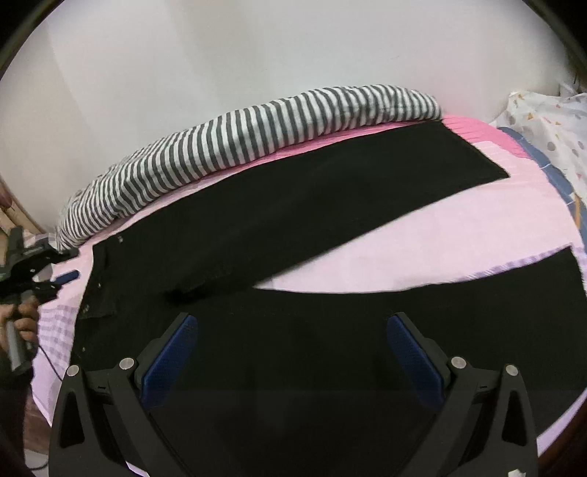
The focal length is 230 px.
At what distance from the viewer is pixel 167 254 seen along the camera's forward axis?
0.895 feet

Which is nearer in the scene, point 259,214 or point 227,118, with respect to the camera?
point 259,214

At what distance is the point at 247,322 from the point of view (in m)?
0.199

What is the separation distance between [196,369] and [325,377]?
0.119 metres

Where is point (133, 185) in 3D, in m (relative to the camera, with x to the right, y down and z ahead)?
(-0.293, -0.117, 0.325)

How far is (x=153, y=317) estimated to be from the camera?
8.28 inches

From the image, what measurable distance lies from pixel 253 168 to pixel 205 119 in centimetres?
21.5

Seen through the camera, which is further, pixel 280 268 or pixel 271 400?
pixel 280 268

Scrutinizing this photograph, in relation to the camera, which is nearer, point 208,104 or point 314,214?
point 314,214

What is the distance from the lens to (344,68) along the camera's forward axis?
34.8cm

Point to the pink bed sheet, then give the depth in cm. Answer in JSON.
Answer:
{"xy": [440, 239], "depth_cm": 20.5}

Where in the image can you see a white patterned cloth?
(550, 121)

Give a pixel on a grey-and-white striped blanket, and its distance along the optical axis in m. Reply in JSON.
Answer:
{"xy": [257, 136], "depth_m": 0.329}

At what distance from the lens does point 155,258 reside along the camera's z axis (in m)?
0.274

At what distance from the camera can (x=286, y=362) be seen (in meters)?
0.169

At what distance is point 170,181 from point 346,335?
1.208 ft

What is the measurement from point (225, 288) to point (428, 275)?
0.662 feet

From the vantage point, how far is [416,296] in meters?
0.175

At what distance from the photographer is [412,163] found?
27.8cm

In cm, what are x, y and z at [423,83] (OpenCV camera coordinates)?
(30.6, -38.7, 35.6)
